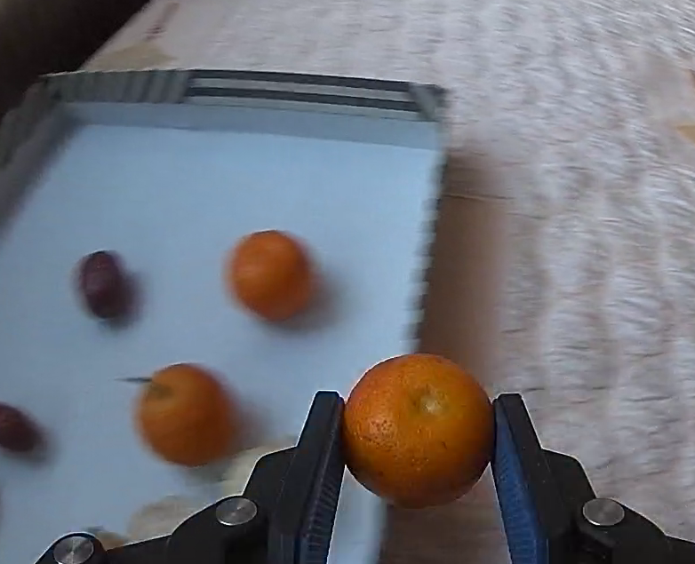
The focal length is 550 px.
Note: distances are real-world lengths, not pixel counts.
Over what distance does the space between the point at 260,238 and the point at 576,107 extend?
19.6cm

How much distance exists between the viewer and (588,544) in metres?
0.07

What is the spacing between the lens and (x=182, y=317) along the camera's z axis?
0.20 meters

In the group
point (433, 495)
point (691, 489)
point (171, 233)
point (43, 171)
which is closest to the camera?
point (433, 495)

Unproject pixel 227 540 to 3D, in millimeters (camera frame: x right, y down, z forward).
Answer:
(-19, 38, 74)

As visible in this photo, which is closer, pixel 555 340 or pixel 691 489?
pixel 691 489

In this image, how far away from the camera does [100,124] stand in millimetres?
279

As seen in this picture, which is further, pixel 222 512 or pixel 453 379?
pixel 453 379

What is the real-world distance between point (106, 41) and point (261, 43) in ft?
0.99

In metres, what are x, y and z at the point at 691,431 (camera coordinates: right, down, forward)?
(0.123, 0.055, 0.164)

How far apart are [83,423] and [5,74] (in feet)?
1.20

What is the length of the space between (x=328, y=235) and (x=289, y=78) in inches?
3.08

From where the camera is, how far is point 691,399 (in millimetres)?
171

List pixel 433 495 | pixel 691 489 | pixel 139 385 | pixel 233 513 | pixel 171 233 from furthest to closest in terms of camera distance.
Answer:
pixel 171 233
pixel 139 385
pixel 691 489
pixel 433 495
pixel 233 513

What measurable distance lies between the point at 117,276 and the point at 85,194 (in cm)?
7.4

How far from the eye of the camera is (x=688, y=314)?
0.633ft

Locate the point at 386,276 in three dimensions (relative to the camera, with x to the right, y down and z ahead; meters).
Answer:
(0.015, -0.002, 0.210)

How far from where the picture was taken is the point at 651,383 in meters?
0.18

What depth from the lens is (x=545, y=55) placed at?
308 mm

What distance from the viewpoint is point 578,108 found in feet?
0.90

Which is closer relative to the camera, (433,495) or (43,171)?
(433,495)

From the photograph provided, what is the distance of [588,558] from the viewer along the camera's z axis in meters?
0.07

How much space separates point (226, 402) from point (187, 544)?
8.7 centimetres
